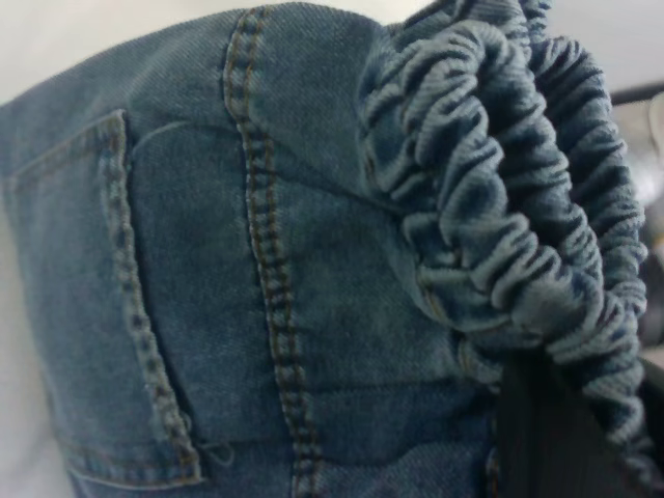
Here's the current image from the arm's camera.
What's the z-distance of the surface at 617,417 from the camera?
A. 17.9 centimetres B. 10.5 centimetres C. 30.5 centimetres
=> B. 10.5 centimetres
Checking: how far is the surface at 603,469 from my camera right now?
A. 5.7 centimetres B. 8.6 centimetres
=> B. 8.6 centimetres
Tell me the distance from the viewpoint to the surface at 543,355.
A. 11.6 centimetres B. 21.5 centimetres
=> A. 11.6 centimetres
